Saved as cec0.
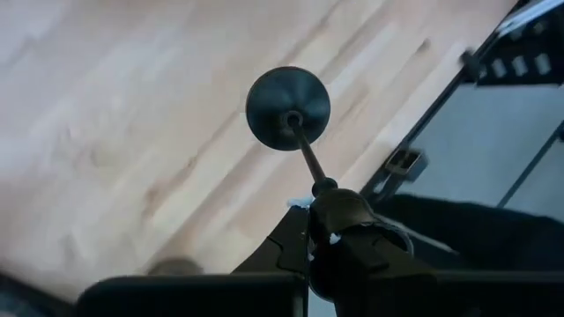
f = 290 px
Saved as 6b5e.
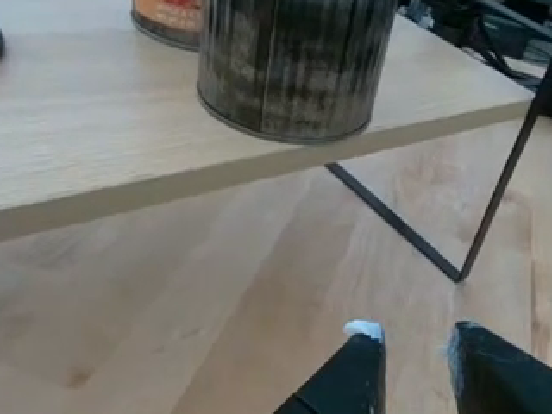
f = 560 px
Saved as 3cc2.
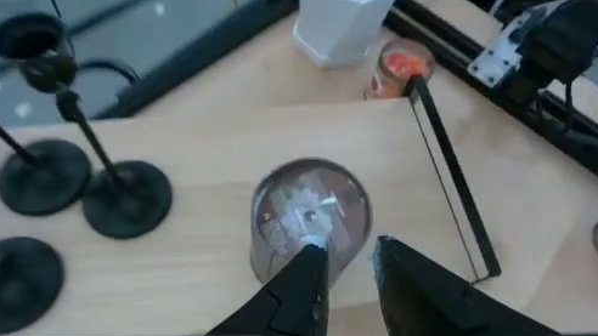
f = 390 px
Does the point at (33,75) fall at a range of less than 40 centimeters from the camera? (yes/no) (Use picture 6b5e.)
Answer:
yes
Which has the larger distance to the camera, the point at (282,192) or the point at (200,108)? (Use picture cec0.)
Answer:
the point at (282,192)
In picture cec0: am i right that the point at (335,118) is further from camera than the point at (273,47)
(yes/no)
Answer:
yes
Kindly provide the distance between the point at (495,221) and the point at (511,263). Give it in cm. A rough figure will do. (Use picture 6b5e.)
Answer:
Somewhere around 5 centimeters.
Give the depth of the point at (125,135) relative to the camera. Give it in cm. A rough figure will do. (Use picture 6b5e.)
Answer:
I'd say 21 centimeters.
